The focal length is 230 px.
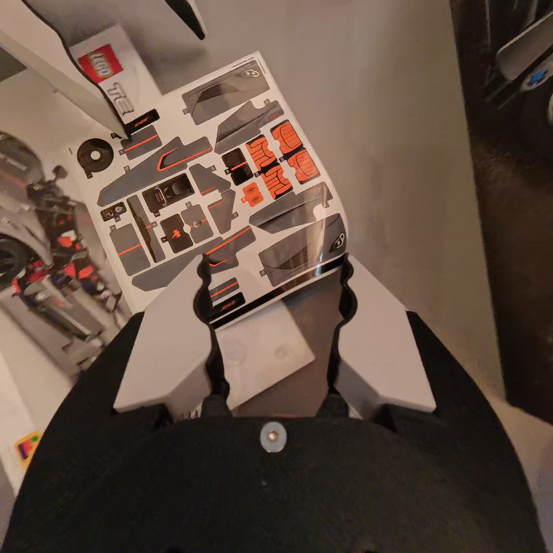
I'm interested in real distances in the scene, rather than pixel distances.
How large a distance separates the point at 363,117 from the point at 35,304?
25.6 cm

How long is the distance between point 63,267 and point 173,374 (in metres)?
0.143

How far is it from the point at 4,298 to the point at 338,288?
0.713 feet

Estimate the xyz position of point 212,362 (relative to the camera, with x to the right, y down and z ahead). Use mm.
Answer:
(-19, 26, 70)

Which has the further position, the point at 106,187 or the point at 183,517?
the point at 106,187

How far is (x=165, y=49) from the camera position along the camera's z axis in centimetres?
17.2

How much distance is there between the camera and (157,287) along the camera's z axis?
0.153 meters

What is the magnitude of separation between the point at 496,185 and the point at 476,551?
0.597 ft

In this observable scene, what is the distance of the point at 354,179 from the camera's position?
0.162 m

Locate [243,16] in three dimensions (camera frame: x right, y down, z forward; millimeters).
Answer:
(-25, -196, 175)

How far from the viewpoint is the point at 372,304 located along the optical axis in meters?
0.092

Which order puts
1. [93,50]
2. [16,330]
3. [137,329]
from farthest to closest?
[93,50], [16,330], [137,329]

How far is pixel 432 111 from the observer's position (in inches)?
6.57

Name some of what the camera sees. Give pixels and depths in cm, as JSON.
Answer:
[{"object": "sticker sheet", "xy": [215, 191], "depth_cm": 15.6}]

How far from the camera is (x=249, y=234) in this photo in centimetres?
15.3

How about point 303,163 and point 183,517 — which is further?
point 303,163

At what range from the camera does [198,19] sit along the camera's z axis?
153 mm

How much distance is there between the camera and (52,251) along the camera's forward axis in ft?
0.500
